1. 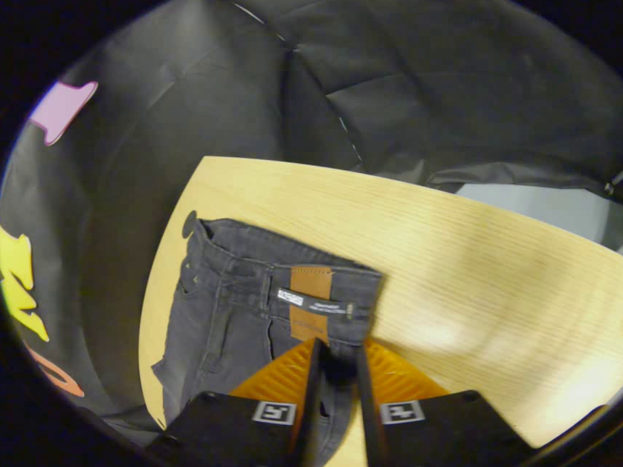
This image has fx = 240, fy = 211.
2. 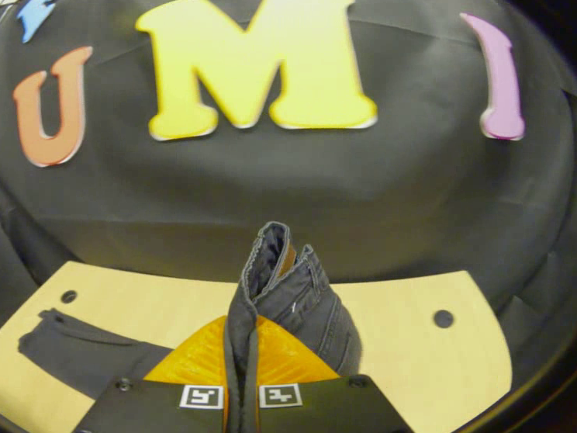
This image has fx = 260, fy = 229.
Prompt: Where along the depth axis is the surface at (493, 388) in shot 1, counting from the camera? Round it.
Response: 3 inches, roughly.

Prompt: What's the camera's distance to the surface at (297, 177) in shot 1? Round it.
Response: It's roughly 9 inches from the lens.

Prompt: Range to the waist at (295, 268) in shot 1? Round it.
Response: It's roughly 7 inches from the lens.

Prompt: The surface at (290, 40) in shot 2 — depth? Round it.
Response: Looks like 12 inches.

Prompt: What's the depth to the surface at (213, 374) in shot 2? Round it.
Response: Roughly 3 inches from the viewpoint.

